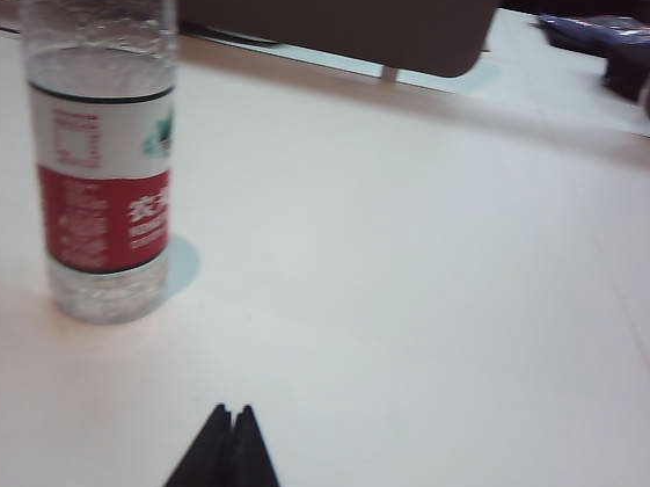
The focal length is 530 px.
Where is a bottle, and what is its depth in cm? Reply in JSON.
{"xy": [97, 13], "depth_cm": 20.2}
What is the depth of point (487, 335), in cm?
32.3
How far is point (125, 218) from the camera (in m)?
0.252
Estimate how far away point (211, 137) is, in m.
0.490
